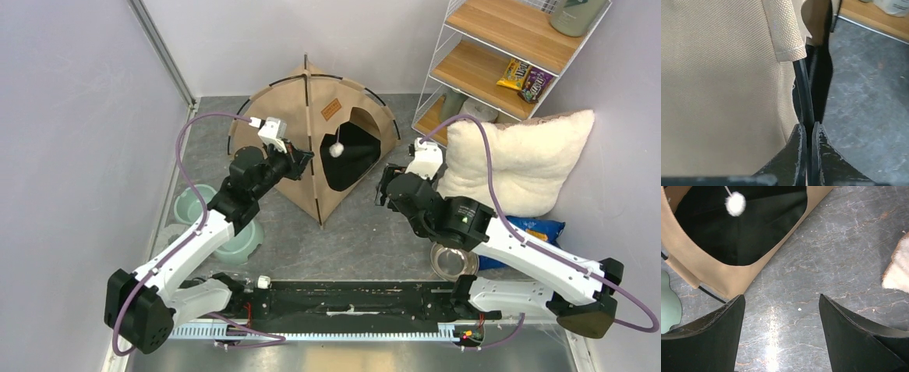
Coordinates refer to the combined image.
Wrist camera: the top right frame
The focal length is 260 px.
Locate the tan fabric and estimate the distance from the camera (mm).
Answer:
(663, 61), 158 mm

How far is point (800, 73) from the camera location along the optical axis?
4.75 inches

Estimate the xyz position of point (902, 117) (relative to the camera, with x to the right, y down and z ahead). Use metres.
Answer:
(0.234, 0.049, 0.496)

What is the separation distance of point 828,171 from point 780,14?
0.229 feet

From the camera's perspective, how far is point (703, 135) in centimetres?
17.6

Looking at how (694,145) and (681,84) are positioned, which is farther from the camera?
(694,145)

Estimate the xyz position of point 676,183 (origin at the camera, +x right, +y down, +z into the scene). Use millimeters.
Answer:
(-14, 12, 35)

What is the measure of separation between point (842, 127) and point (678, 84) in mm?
338

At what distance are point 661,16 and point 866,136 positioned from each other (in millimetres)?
390

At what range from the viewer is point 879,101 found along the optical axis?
1.644 feet

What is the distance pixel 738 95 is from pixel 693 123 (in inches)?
1.59

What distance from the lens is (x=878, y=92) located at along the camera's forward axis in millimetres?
513

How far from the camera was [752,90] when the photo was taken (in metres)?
0.152

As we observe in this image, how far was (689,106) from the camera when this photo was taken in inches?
6.60

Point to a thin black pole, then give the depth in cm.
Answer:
[802,91], 12.4 cm

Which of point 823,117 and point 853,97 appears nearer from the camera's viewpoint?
point 823,117

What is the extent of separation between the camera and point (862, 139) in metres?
0.447

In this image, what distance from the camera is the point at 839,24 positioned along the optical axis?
22.92 inches

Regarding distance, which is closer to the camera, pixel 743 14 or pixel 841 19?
pixel 743 14
